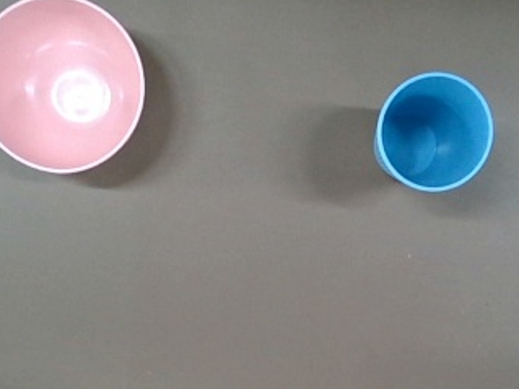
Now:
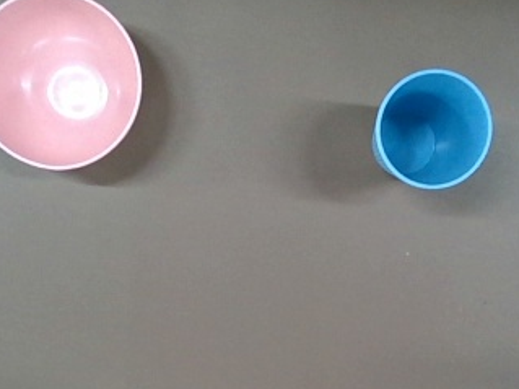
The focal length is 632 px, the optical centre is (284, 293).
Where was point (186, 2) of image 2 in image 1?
[188, 6]
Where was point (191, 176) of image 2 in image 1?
[193, 179]
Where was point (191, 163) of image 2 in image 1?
[193, 166]
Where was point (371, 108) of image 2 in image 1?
[373, 111]
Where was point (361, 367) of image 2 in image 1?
[364, 368]
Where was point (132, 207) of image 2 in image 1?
[135, 210]
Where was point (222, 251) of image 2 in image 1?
[224, 253]
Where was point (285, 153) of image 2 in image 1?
[287, 156]
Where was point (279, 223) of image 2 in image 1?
[281, 226]
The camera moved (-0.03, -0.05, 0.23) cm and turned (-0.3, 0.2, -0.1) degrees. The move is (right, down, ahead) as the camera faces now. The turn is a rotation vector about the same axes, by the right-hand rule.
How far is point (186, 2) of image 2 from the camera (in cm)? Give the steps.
Match in image 1: (188, 6)
Lens distortion: small
Corrected for the turn = (188, 6) rotated by (0.3, -0.2, 0.1) degrees = (186, 2)
Parallax in x = 186 - 186 = 0 px, too small to triangulate
Depth by eye: about 52.8 cm
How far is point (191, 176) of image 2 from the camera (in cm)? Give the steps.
Match in image 1: (193, 179)
Lens distortion: small
Corrected for the turn = (193, 179) rotated by (0.3, -0.2, 0.1) degrees = (191, 175)
Parallax in y = 175 - 176 = -1 px, too small to triangulate
Depth by eye: about 54.9 cm
